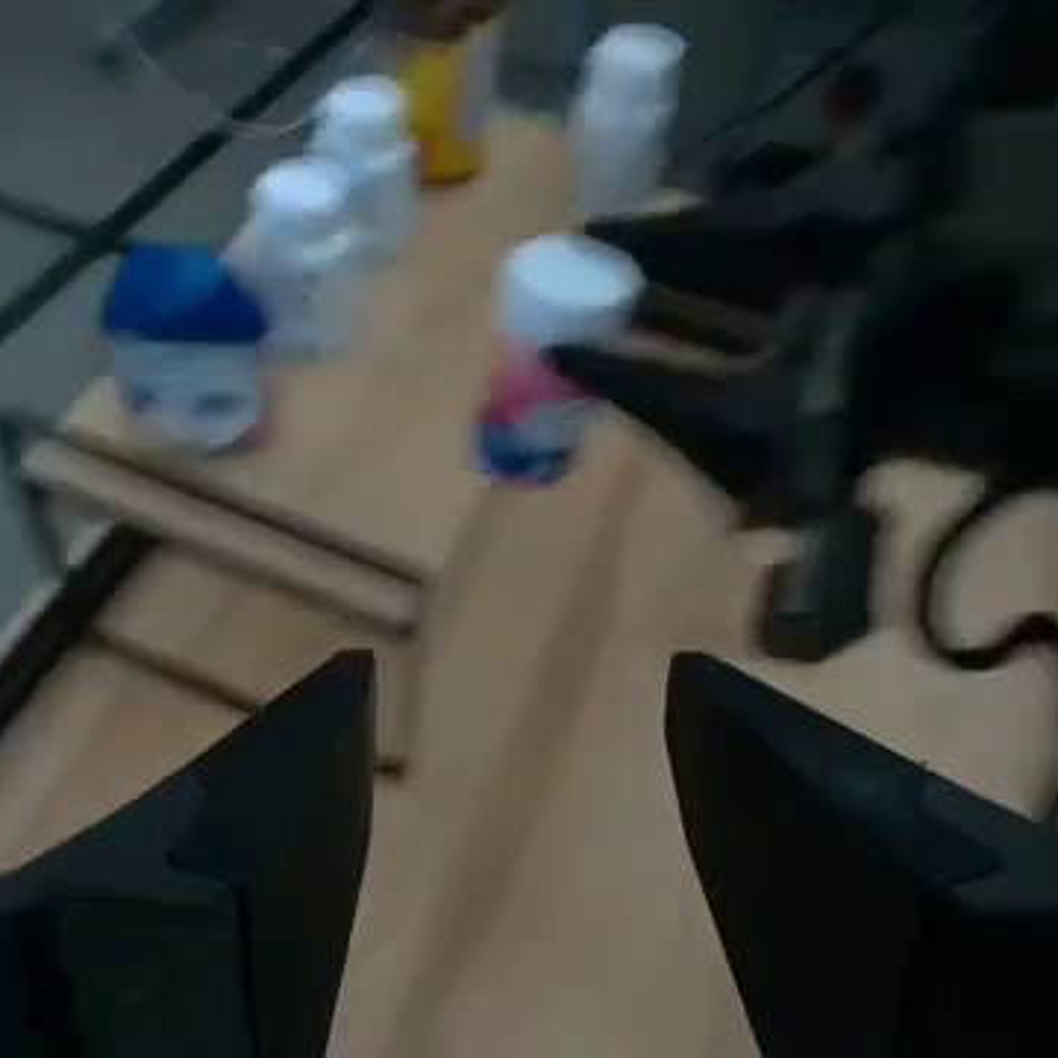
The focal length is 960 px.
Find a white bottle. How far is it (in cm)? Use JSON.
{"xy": [630, 72], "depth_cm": 51.0}
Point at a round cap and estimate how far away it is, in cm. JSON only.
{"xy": [571, 277], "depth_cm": 27.9}
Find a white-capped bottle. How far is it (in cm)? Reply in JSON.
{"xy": [289, 254], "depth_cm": 43.9}
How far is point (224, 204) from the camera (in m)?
2.278
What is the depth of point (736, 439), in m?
0.265
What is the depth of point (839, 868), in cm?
7.0
